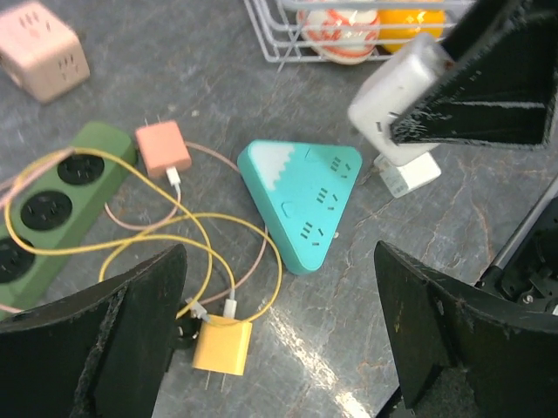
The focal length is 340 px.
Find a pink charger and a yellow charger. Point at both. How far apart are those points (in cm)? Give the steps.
Pink charger: at (163, 148), depth: about 32.2 cm
Yellow charger: at (220, 346), depth: about 27.3 cm
Offset in the image plane: about 17.9 cm
Depth offset = 32.2 - 27.3 = 4.9 cm
Distance = sqrt(offset in the image plane^2 + depth offset^2) = sqrt(17.9^2 + 4.9^2) = 18.6 cm
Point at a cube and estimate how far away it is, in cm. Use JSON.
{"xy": [397, 97], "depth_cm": 20.7}
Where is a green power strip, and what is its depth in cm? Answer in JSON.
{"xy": [52, 200], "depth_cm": 27.5}
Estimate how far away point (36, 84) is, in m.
0.309
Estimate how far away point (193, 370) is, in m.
0.286
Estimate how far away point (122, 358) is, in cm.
9.0
